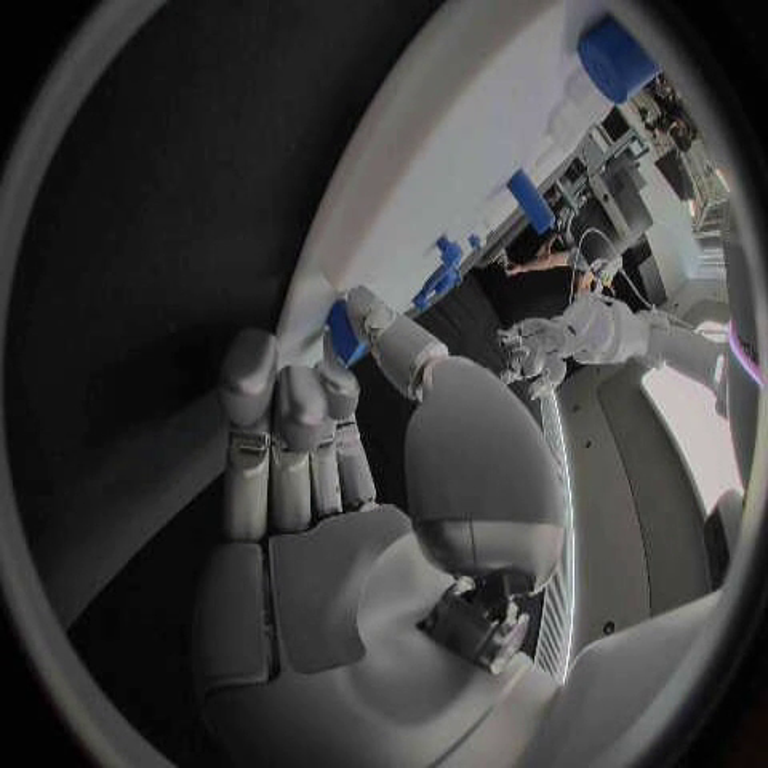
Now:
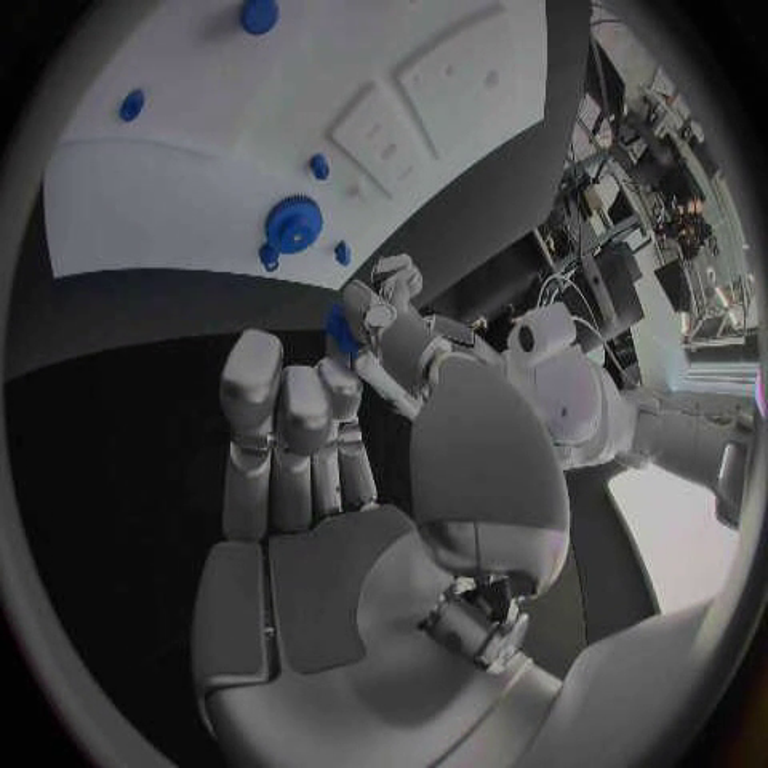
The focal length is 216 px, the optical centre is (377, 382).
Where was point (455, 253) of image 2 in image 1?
[502, 229]
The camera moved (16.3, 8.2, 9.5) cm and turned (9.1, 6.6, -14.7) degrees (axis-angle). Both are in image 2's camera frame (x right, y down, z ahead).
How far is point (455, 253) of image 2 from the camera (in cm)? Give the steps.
Match in image 1: (502, 229)
Lens distortion: too large to triangulate
Estimated depth ≈ 46.3 cm
